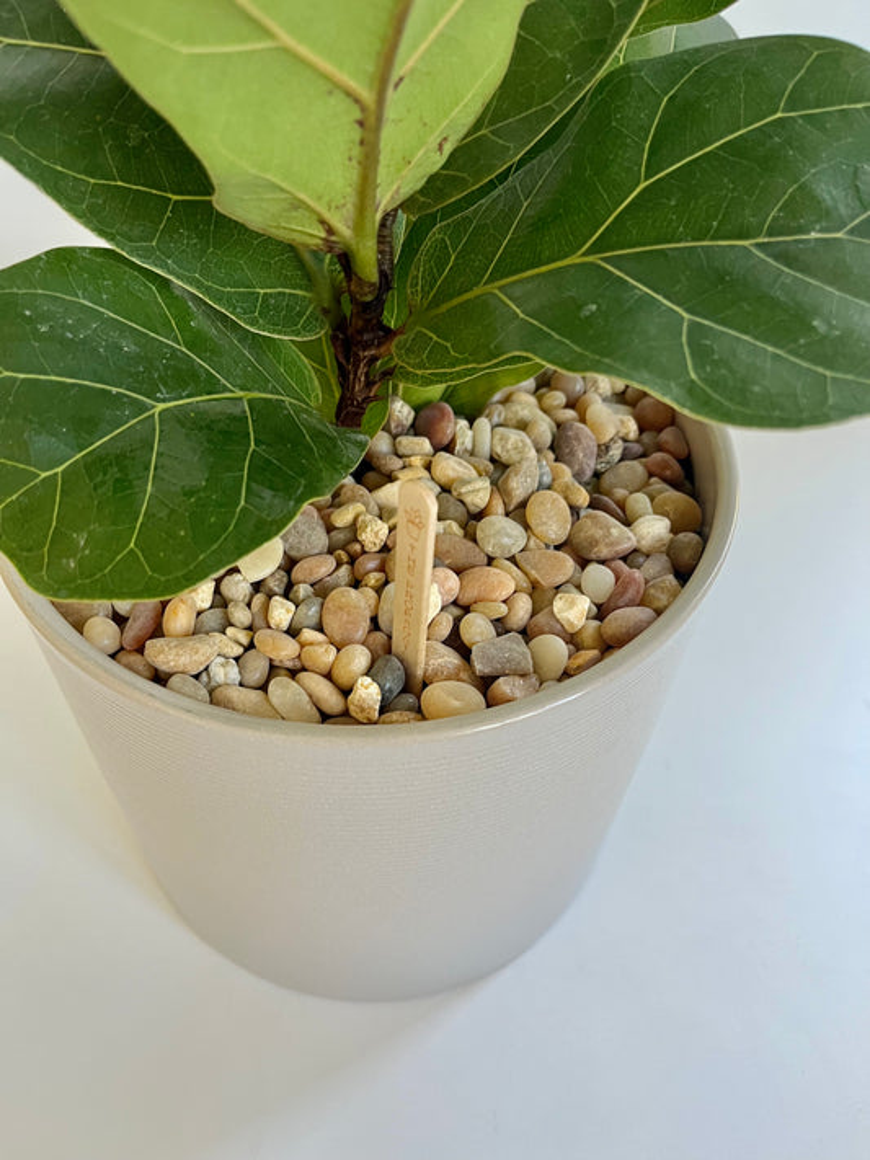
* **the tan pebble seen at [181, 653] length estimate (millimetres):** 20
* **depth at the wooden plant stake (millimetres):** 516
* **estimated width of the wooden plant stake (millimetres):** 10
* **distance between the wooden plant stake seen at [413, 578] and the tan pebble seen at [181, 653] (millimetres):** 73
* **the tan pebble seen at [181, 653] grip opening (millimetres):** 10
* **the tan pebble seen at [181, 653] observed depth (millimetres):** 536
